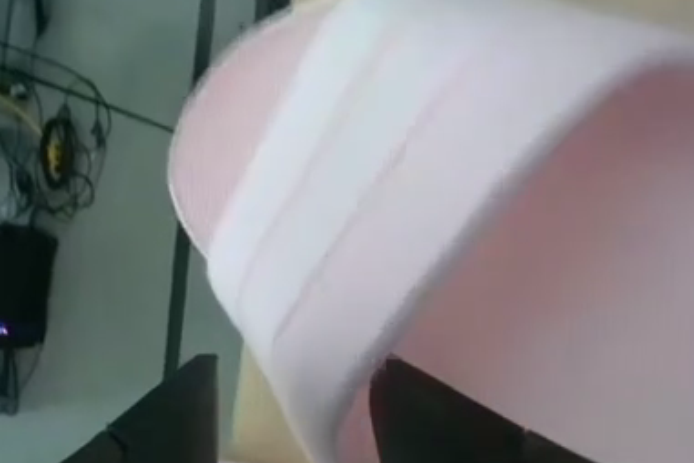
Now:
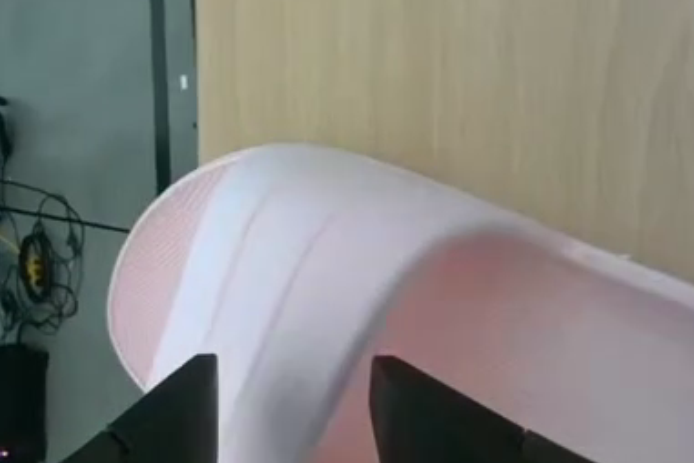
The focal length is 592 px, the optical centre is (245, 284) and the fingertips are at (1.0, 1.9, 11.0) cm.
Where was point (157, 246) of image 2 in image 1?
[241, 86]
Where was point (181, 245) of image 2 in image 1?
[272, 89]
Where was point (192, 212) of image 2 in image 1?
[289, 49]
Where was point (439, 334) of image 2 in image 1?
[581, 213]
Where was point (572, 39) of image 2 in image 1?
out of view
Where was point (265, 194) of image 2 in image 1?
[386, 30]
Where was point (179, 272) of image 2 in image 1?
[264, 115]
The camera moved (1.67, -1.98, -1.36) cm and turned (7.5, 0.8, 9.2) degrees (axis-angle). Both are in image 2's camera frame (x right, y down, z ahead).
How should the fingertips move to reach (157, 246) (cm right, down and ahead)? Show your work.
Match in image 1: (241, 86)
Lens distortion: small
With the camera's turn undone = (241, 86) rotated by (-7.5, -0.8, -9.2) degrees = (209, 172)
Parallax in y = 172 − 246 = -74 px
Pixels from centre = 172 − 284 = -112 px
Depth = (focal length × move down − pixels from centre × move ahead) ÷ parallax = (592 × (-1.98) − (-112) × (-1.36)) ÷ (-74) = (-1172.16 − 152.32) ÷ (-74) = -1324.48 ÷ (-74) = 17.9 cm
Right of the camera = (x − centre x) × depth ÷ focal length = (157 − 245) × 17.9 ÷ 592 = -2.7 cm
Down from the camera = (y − centre y) × depth ÷ focal length = (246 − 284) × 17.9 ÷ 592 = -1.1 cm
From the fingertips = (right, down, depth) − fingertips = (-2.7, -1.1, 17.9) − (1.0, 1.9, 11.0) = (-3.7, -3.0, 6.9) cm
Between the fingers? no
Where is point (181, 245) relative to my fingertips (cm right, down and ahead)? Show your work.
Match in image 1: (272, 89)
Lens distortion: small
With the camera's turn undone = (272, 89) rotated by (-7.5, -0.8, -9.2) degrees = (239, 170)
Parallax in y = 170 − 245 = -75 px
Pixels from centre = 170 − 284 = -114 px
Depth = (focal length × move down − pixels from centre × move ahead) ÷ parallax = (592 × (-1.98) − (-114) × (-1.36)) ÷ (-75) = (-1172.16 − 155.04) ÷ (-75) = -1327.2 ÷ (-75) = 17.7 cm
Right of the camera = (x − centre x) × depth ÷ focal length = (181 − 245) × 17.7 ÷ 592 = -1.9 cm
Down from the camera = (y − centre y) × depth ÷ focal length = (245 − 284) × 17.7 ÷ 592 = -1.2 cm
From the fingertips = (right, down, depth) − fingertips = (-1.9, -1.2, 17.7) − (1.0, 1.9, 11.0) = (-2.9, -3.1, 6.7) cm
Between the fingers? no
